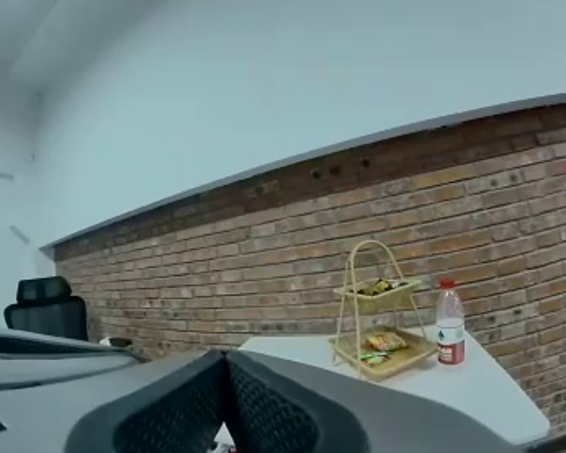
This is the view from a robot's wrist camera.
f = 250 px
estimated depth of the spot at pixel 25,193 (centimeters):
150.8
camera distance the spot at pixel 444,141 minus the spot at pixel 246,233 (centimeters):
-22.6
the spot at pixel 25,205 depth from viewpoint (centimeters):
149.7
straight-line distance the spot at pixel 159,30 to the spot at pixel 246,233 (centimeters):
132.1
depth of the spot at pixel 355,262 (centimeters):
93.6
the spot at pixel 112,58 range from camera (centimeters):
128.2
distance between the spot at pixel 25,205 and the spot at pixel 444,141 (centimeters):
295.6
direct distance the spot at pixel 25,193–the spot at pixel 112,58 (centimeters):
149.5
